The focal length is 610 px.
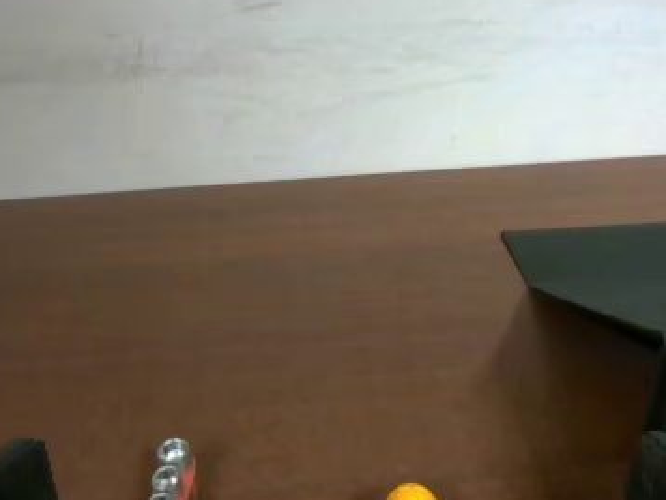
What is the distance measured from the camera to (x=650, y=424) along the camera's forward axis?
0.900 ft

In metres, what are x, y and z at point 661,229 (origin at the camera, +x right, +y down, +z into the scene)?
(0.269, -0.017, 0.489)

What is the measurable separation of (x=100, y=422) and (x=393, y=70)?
39.3 centimetres

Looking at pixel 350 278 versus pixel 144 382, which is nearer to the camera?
pixel 144 382

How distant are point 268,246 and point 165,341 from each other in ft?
0.435

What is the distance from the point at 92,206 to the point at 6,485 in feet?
1.752

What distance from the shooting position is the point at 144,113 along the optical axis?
0.568 metres

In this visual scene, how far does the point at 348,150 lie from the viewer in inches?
23.58

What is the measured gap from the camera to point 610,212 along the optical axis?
1.707 ft

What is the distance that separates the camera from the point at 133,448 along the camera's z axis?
321mm

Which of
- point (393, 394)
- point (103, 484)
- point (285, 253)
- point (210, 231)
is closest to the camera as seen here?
point (103, 484)

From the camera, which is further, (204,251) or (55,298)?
(204,251)

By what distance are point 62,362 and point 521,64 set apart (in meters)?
0.464

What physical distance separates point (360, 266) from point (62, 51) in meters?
0.328

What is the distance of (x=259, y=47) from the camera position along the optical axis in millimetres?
548

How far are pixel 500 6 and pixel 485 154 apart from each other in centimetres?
13.9

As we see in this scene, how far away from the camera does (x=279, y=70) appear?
558mm

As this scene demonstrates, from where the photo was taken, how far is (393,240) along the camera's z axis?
19.58 inches

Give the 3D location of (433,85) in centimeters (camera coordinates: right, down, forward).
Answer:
(9.5, -15.5, 57.3)

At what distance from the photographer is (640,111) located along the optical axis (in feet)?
1.959

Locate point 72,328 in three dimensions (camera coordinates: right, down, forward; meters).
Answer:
(-0.176, 0.053, 0.413)

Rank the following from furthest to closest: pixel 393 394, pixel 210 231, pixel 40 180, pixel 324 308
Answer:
pixel 40 180
pixel 210 231
pixel 324 308
pixel 393 394

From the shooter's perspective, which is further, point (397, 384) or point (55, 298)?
point (55, 298)
